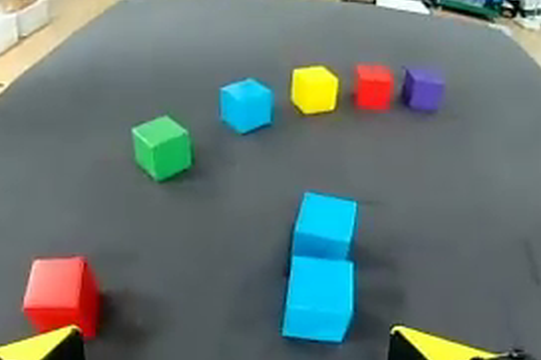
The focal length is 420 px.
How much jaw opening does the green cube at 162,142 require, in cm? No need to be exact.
4 cm
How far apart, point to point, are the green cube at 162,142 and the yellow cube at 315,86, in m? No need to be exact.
0.15 m
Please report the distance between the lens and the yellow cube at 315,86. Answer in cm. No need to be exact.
35 cm
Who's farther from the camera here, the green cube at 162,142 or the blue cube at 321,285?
the green cube
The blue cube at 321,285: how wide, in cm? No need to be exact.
3 cm
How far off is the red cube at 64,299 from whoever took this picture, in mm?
175 mm
